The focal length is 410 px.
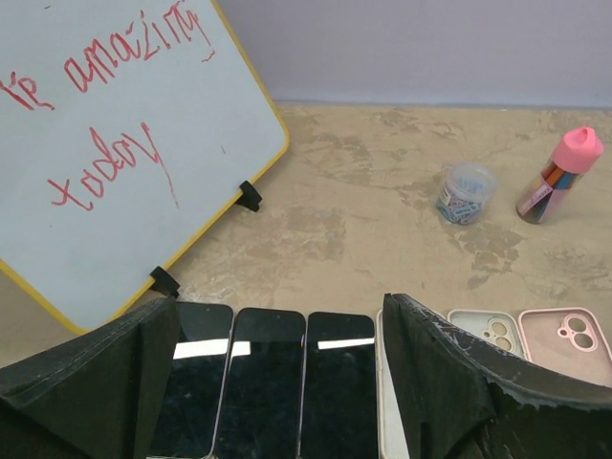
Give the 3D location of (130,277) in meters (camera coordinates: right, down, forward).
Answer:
(-0.174, 0.048, 0.403)

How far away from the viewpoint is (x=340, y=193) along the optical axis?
54.5cm

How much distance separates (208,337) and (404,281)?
22.3cm

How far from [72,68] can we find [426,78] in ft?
1.705

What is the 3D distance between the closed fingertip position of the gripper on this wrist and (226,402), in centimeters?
26.5

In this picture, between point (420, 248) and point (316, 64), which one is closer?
point (420, 248)

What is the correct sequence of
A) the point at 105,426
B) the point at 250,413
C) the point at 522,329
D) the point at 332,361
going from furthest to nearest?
the point at 522,329 > the point at 332,361 > the point at 250,413 > the point at 105,426

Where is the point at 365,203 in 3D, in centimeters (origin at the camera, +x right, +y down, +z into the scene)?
(7.8, -3.4, 53.8)

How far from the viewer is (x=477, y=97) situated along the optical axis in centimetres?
70.3

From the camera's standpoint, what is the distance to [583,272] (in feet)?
1.614

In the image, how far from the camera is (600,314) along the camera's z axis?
0.459 m

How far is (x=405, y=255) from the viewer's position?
1.607 ft

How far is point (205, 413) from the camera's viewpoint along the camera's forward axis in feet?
1.195

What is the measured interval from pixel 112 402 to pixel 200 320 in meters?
0.334

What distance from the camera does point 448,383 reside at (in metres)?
0.087

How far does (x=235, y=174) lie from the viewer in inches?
19.46

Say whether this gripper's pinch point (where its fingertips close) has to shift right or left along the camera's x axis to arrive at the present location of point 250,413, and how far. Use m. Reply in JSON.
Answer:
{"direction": "left", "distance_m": 0.042}

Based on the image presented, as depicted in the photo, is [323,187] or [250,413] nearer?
[250,413]

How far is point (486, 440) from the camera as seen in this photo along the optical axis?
69 mm

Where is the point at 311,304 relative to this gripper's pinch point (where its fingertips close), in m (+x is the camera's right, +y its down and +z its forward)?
(0.014, 0.055, 0.296)

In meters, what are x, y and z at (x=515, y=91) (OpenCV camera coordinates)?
(0.357, -0.235, 0.699)

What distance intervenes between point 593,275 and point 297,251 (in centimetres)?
35.6

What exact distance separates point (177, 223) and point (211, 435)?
212 mm

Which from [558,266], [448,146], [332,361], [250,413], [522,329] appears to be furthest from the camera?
[448,146]

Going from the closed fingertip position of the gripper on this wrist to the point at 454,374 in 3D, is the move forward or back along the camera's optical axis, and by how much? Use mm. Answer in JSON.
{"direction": "back", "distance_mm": 65}

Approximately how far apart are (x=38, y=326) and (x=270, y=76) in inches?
18.61

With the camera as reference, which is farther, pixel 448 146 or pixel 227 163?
pixel 448 146
